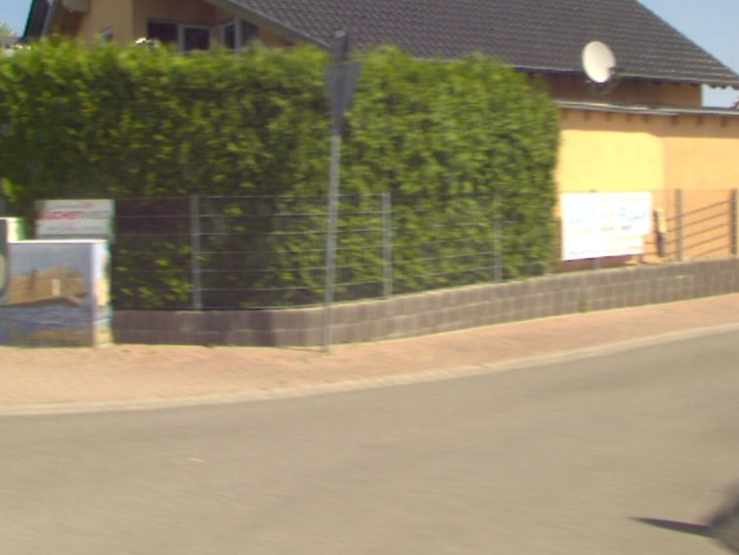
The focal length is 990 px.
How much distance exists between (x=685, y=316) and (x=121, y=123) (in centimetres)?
928

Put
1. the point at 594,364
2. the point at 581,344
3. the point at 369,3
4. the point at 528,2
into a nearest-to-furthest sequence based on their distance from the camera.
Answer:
1. the point at 594,364
2. the point at 581,344
3. the point at 369,3
4. the point at 528,2

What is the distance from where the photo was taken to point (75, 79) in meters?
11.4

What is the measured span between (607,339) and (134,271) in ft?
19.6

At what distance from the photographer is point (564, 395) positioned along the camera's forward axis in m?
8.74

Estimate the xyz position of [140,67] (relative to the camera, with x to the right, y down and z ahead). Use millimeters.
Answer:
(-2620, -2312, 11185)

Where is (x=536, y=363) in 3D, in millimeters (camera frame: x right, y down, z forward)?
(1838, 899, 10936)

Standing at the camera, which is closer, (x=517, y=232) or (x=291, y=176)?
(x=291, y=176)

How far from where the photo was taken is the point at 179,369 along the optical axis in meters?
9.92

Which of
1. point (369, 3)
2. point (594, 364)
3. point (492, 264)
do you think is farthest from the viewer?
point (369, 3)

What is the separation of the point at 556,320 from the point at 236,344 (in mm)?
5489

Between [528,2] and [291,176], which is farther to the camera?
[528,2]

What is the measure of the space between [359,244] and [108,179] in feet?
9.82

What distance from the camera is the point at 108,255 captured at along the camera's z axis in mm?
11288

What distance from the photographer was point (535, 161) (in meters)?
14.3

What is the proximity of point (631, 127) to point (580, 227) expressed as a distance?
249 centimetres

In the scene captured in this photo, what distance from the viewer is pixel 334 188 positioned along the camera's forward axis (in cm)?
1070

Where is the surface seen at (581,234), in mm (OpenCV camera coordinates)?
(3286, -649, 15399)

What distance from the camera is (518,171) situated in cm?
1408

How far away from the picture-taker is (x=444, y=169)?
12.7 m

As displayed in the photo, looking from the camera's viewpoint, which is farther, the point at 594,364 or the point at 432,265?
the point at 432,265

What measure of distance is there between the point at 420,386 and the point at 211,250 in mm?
3334

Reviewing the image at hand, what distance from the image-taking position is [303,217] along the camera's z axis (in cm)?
1127
